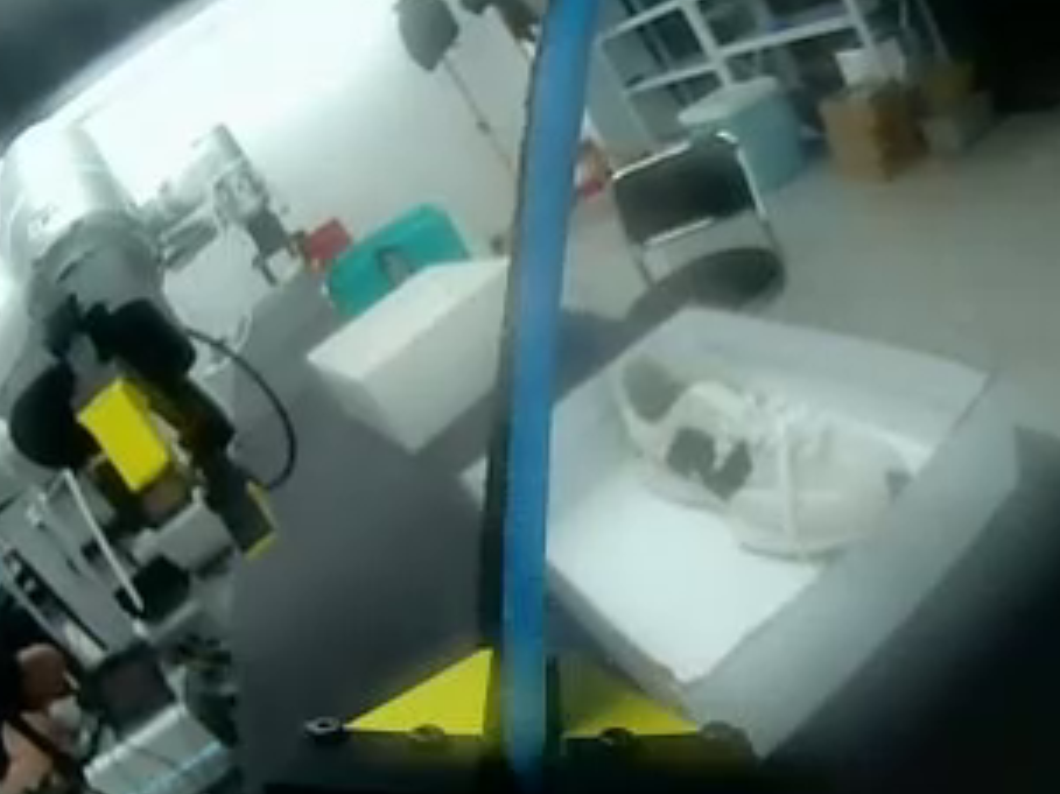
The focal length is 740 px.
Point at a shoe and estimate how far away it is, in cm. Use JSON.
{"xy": [802, 480], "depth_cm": 48.7}
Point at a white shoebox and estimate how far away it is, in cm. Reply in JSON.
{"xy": [690, 613], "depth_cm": 52.2}
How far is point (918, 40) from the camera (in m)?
2.756
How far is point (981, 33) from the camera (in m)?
2.834
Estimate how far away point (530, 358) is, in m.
0.102
